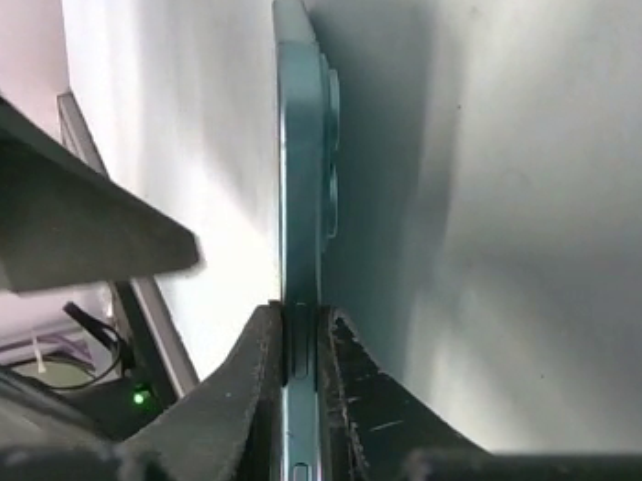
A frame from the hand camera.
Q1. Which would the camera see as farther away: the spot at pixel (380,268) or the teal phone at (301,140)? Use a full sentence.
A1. From the camera's viewpoint, the farther of the spot at pixel (380,268) and the teal phone at (301,140) is the spot at pixel (380,268).

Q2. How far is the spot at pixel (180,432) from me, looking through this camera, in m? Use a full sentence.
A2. The spot at pixel (180,432) has a depth from the camera of 0.083 meters.

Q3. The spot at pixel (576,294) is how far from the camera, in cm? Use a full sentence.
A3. The range from the camera to the spot at pixel (576,294) is 11.3 centimeters.

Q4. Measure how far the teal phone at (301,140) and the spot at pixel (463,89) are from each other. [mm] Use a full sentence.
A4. The teal phone at (301,140) and the spot at pixel (463,89) sit about 31 millimeters from each other.

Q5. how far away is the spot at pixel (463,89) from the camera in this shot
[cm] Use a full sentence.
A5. The distance from the camera to the spot at pixel (463,89) is 12.9 centimeters.

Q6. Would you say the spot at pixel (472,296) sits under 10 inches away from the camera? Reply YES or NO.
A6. YES

